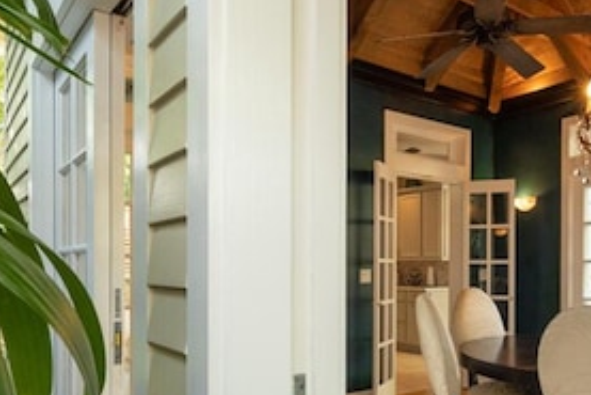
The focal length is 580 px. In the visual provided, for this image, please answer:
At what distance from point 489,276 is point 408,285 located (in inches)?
91.6

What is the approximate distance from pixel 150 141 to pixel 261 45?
398 mm

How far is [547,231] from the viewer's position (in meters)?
5.66

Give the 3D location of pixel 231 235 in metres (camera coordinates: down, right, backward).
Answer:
(0.06, -0.09, -0.87)

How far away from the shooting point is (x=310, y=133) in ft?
3.09

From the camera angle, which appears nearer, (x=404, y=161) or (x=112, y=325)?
(x=112, y=325)

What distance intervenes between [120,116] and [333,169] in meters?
1.22

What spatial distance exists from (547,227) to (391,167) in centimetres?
182

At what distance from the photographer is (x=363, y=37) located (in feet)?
16.3

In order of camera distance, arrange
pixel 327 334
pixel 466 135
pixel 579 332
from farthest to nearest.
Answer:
pixel 466 135 > pixel 579 332 > pixel 327 334

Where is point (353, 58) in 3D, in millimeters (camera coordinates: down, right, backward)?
(-1152, 521, -5098)

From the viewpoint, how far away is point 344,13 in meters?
1.01

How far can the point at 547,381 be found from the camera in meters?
1.95

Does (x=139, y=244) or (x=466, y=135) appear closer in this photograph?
(x=139, y=244)

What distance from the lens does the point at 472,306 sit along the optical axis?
10.7 feet

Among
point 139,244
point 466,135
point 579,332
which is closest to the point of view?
point 139,244

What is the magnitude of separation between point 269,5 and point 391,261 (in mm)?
4383

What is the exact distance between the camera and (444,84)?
19.3ft

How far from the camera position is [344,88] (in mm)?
999

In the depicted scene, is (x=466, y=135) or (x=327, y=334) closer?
(x=327, y=334)

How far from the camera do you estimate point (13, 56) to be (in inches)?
120

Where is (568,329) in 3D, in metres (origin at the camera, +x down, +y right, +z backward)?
(0.46, 0.94, -1.87)

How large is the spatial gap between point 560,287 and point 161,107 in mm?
5257
